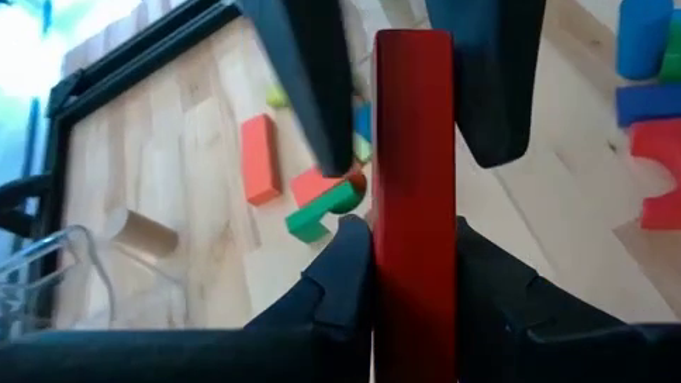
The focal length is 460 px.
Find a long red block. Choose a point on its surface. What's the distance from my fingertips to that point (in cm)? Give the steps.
Where the fingertips would meet: pixel (402, 241), depth ≈ 11.0 cm
Long red block: pixel (414, 172), depth ≈ 8.4 cm
Ahead = object depth − fingertip depth = 8.4 − 11.0 = -2.6 cm
Right of the fingertips ≈ 0.0 cm
Down from the fingertips ≈ -1.7 cm
Total distance = √(ahead² + right² + down²) = √((-2.6)² + 0.0² + (-1.7)²) = 3.1 cm
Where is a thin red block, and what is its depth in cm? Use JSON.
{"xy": [258, 130], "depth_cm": 44.2}
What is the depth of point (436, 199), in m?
0.084
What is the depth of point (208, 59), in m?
0.560
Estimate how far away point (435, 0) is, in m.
0.109
